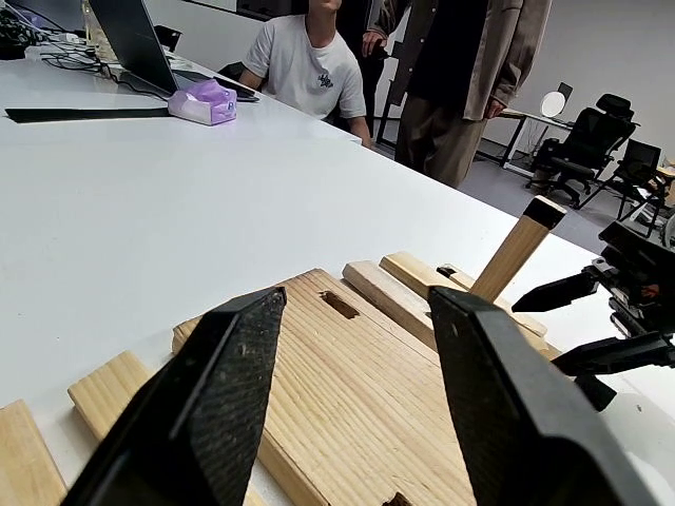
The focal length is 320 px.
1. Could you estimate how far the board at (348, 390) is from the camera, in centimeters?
The board at (348, 390) sits about 19.7 cm away.
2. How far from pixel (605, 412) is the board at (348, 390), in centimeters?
23.9 cm or so.
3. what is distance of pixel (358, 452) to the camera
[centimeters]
Somewhere near 16.5 cm.
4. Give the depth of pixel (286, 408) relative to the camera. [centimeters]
I'd estimate 17.6 cm.
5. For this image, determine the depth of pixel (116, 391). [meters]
0.170 m, roughly.
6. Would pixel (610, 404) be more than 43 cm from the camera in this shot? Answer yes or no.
No.
